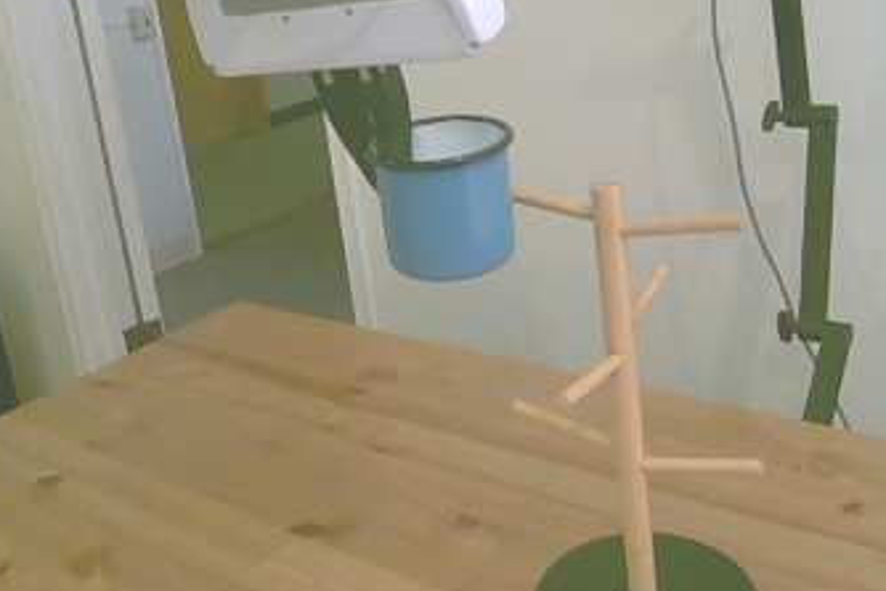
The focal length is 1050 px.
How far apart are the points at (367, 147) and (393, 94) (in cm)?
4.0
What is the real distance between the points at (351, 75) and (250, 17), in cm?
6.9
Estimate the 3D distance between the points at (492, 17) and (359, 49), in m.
0.08
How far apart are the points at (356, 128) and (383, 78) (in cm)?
4.4
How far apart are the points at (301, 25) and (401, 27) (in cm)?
6.7
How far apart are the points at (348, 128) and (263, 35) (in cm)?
7.6
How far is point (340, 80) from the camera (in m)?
0.62
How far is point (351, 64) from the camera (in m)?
0.61
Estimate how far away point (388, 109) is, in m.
0.62
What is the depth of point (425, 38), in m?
0.57
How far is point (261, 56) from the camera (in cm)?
63.5
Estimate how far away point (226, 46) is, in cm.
64.4
